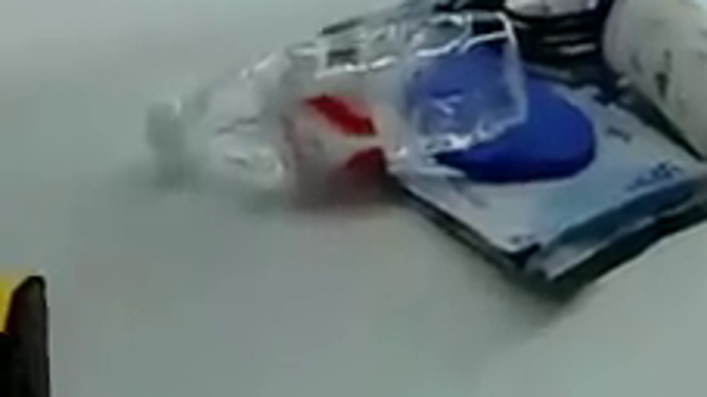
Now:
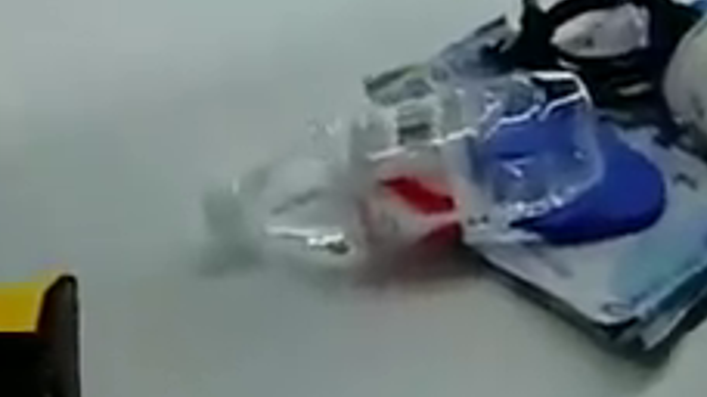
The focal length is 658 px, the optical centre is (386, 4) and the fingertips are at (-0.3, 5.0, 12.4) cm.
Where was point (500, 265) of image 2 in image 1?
[420, 194]
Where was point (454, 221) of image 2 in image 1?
[376, 147]
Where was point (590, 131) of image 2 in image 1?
[517, 72]
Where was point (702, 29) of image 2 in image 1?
out of view
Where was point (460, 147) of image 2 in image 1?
[391, 80]
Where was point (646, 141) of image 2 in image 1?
[585, 97]
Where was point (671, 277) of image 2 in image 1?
[581, 214]
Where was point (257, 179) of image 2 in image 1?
[198, 101]
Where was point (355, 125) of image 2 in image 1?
[292, 57]
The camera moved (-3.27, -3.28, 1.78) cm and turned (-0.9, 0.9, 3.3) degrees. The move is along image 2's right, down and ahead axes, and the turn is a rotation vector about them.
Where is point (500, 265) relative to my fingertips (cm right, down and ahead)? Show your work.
In image 1: (420, 194)
Lens distortion: too large to triangulate
Depth ≈ 25.6 cm
Right of the camera ≈ 4.7 cm
Down from the camera ≈ 10.8 cm
From the fingertips = (right, down, depth) - fingertips = (4.7, 10.8, 25.6) - (-0.3, 5.0, 12.4) = (5.0, 5.8, 13.2) cm
Would closing now pinch that exact spot? no
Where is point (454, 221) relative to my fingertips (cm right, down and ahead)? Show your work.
In image 1: (376, 147)
Lens distortion: too large to triangulate
Depth ≈ 26.2 cm
Right of the camera ≈ 2.8 cm
Down from the camera ≈ 9.0 cm
From the fingertips = (right, down, depth) - fingertips = (2.8, 9.0, 26.2) - (-0.3, 5.0, 12.4) = (3.1, 4.0, 13.8) cm
Would closing now pinch that exact spot? no
